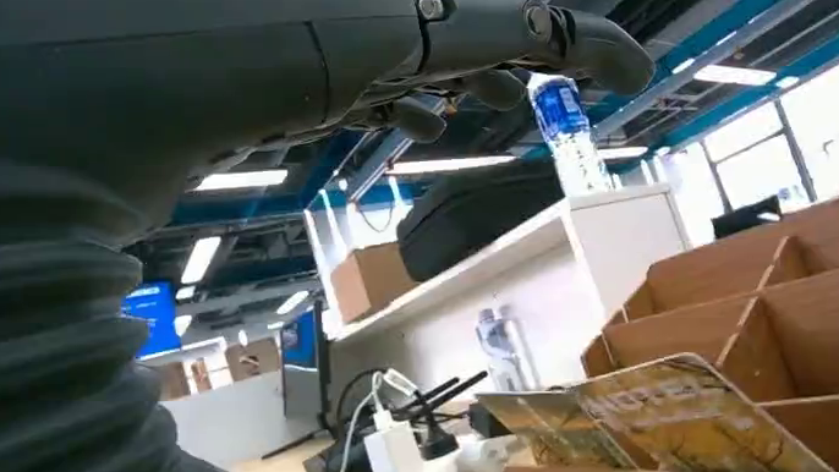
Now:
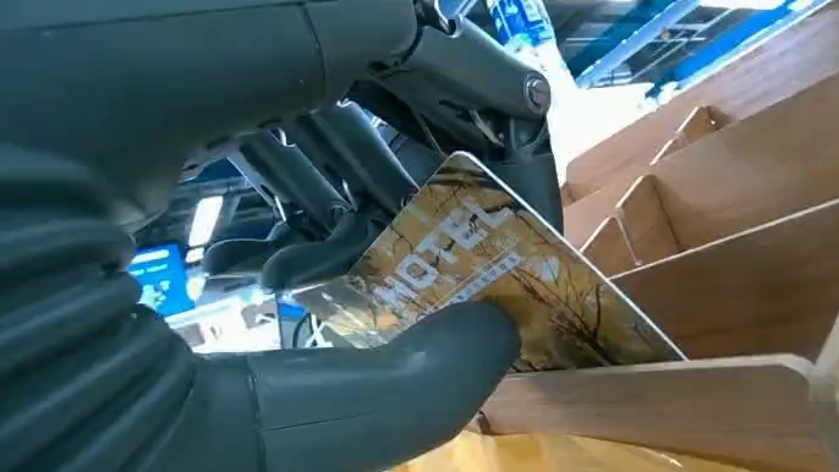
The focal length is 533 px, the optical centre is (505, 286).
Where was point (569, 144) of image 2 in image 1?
[604, 227]
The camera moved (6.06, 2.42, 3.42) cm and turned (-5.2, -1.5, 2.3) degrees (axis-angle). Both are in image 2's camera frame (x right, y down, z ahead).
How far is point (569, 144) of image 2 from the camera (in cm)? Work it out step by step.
Match in image 1: (604, 227)
Lens distortion: small
With the camera's turn undone = (604, 227) rotated by (5.2, 1.5, -2.3) degrees = (617, 173)
Parallax in x = 617 - 569 = 48 px
Pixels from centre = 617 - 505 = 112 px
Depth = (focal length * move right - pixels from centre * move ahead) / parallax = (533 * 6.06 - 112 * 3.42) / 48 = (3229.98 - 383.04) / 48 = 2846.94 / 48 = 59.3 cm
